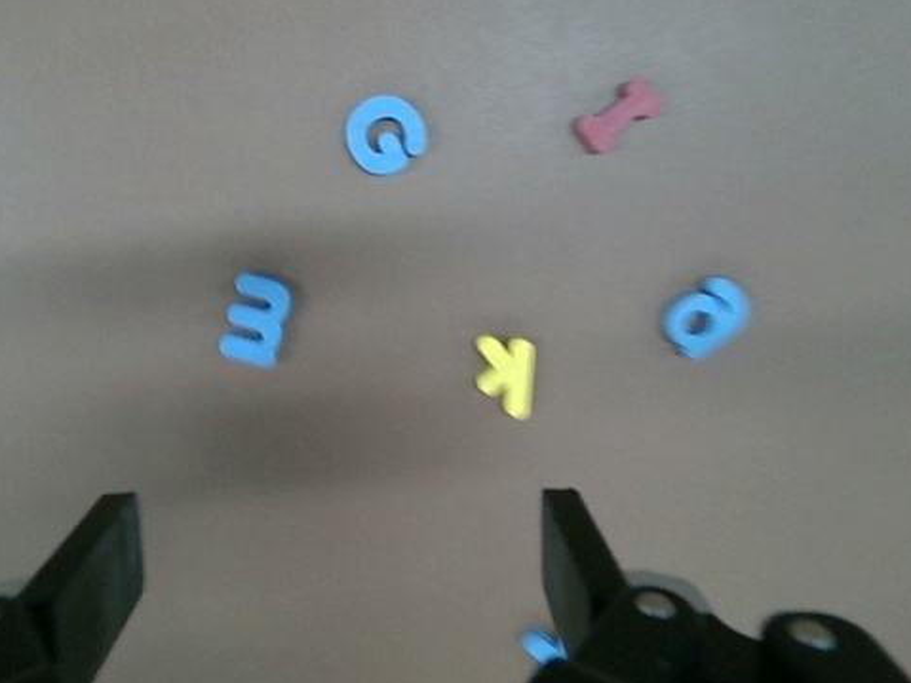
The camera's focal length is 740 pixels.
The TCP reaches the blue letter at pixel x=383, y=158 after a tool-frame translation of 0.9cm to the right, 7.6cm up and 15.9cm forward.
